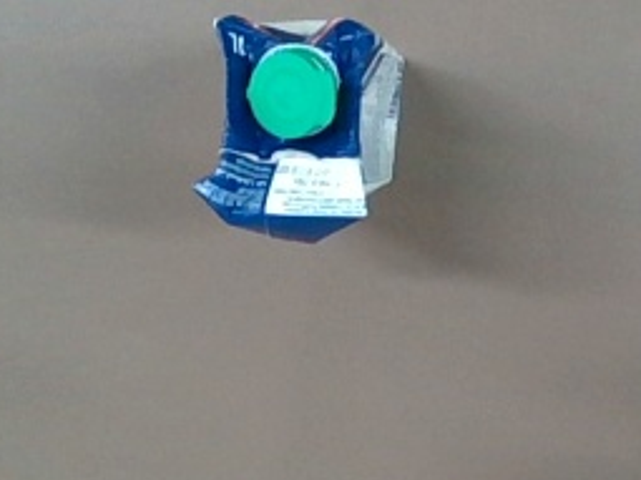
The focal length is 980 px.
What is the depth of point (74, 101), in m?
0.542
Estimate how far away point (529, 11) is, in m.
0.529
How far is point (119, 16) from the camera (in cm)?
53.4
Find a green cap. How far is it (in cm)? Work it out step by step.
Location: (292, 94)
Opposite edges: (292, 43), (292, 139)
Apparent size = 139 - 43 = 96 px
Actual size: about 3.3 cm
Depth = focal length * actual size / apparent size = 980 * 3.3 / 96 = 33.7 cm
